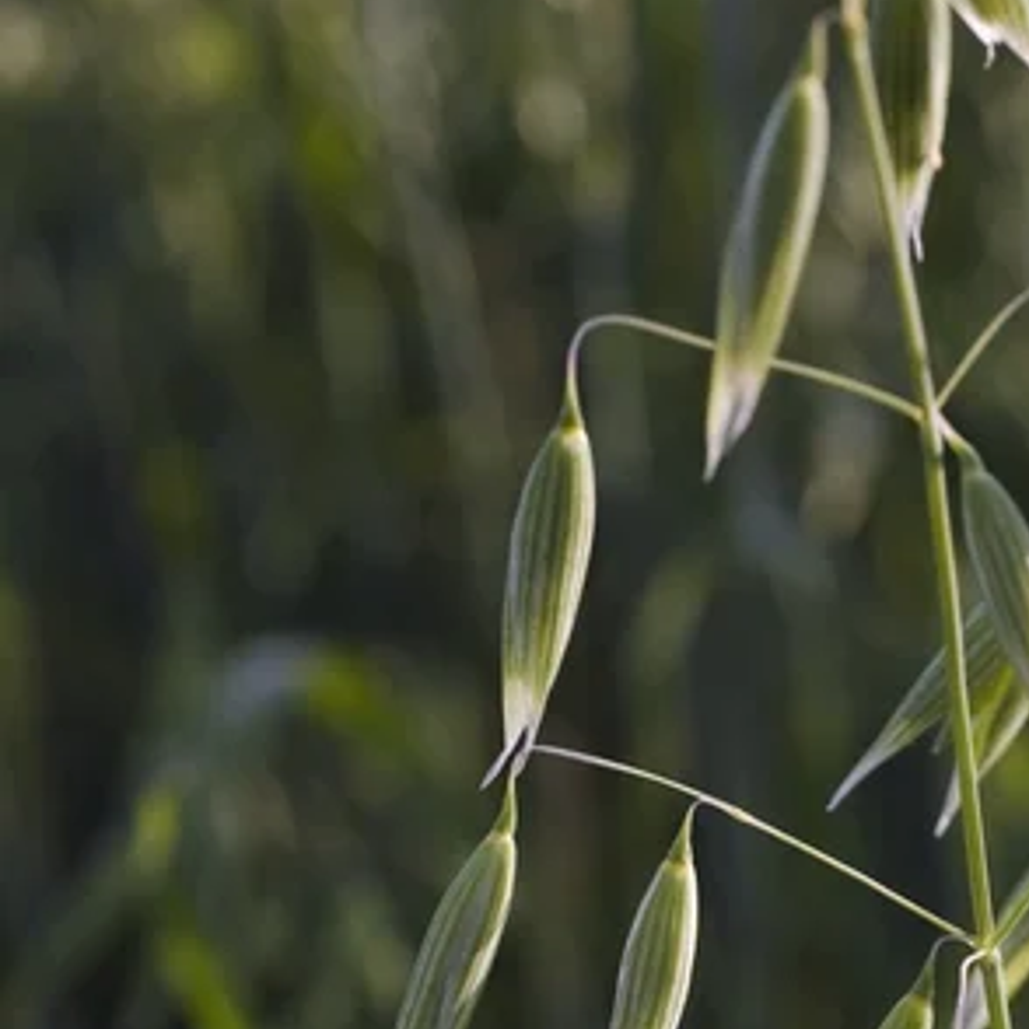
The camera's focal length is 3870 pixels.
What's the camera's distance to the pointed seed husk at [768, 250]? 7 in
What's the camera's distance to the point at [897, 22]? 7 in
